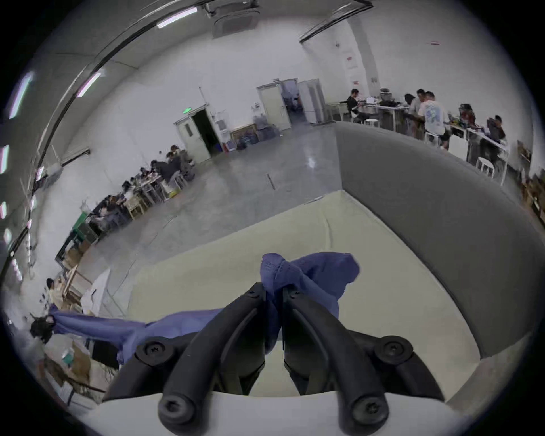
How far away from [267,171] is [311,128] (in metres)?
3.576

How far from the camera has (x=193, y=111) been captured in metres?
4.896

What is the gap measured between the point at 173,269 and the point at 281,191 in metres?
1.843

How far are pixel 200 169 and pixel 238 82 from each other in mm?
3748

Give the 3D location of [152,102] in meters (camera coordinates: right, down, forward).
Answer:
(-4.707, -4.569, 4.054)

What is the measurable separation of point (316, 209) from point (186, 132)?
663.8 centimetres

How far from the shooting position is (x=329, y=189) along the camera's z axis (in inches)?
83.62

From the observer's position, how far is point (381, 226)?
2.580ft

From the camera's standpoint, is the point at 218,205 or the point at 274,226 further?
the point at 218,205

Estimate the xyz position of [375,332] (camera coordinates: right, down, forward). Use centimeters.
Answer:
(39.8, 43.8, 43.5)

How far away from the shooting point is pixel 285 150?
4055mm

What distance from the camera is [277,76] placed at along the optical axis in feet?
15.836

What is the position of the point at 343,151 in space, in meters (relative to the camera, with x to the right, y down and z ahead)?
(0.452, -0.422, 0.905)

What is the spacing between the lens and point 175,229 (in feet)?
8.496

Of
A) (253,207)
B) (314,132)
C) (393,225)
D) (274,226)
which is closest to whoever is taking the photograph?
(393,225)

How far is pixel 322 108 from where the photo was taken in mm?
5043

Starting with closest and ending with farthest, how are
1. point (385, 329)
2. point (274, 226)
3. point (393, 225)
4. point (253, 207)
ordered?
point (385, 329) → point (393, 225) → point (274, 226) → point (253, 207)

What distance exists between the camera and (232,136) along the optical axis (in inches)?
221.28

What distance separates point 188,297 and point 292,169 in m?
2.684

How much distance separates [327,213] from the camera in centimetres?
101.5

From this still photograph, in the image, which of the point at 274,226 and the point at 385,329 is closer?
the point at 385,329

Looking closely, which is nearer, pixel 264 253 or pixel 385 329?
pixel 385 329

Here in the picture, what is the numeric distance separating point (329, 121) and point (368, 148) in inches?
245.96
